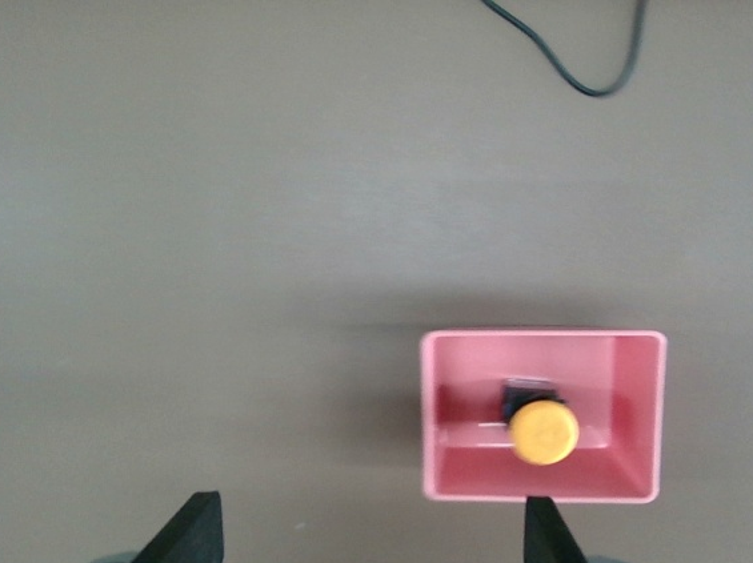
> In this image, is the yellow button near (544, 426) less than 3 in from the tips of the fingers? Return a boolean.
False
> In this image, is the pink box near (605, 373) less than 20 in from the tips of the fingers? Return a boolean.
True
